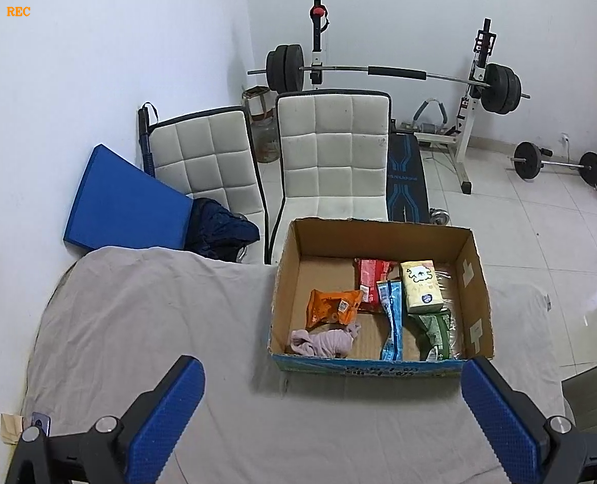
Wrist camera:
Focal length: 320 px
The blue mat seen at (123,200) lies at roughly 75.4 cm from the camera.
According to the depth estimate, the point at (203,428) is 39.5 cm from the camera.
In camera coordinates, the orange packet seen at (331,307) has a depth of 48.2 cm.
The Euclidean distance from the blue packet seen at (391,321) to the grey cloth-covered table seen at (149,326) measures 42.3 cm.
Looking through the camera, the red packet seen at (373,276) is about 51.9 cm away.
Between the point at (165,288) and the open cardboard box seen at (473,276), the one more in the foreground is the open cardboard box seen at (473,276).
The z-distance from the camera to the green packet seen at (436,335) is 41.4 cm.
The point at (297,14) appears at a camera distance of 140.1 cm.
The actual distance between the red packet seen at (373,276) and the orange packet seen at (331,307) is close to 9.5 cm.
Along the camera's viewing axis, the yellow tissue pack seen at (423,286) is 47.1 cm out.
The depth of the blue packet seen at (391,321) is 45.4 cm.
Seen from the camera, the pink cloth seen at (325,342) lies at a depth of 43.9 cm.
